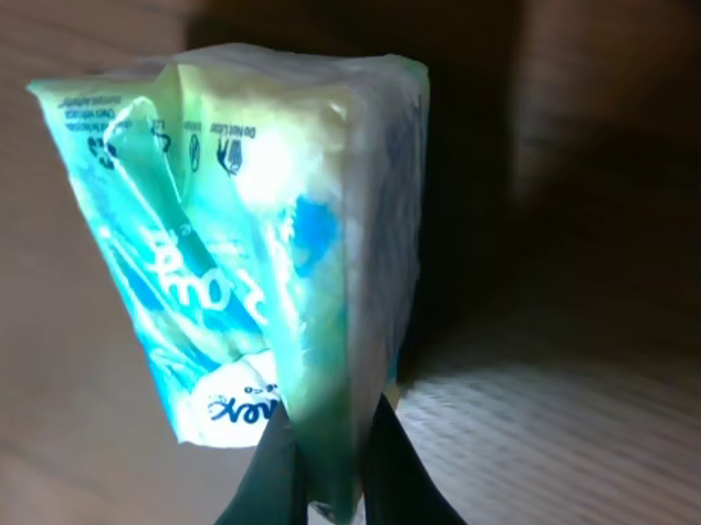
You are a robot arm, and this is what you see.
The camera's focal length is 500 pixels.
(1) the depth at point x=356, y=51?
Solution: Looks like 77 millimetres.
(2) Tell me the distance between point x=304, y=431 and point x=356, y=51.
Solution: Estimated: 59 millimetres.
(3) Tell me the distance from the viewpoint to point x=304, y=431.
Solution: It's 75 millimetres away.
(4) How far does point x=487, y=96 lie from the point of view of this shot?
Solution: Approximately 73 millimetres.
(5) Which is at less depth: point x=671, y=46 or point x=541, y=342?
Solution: Point x=671, y=46 is closer to the camera.
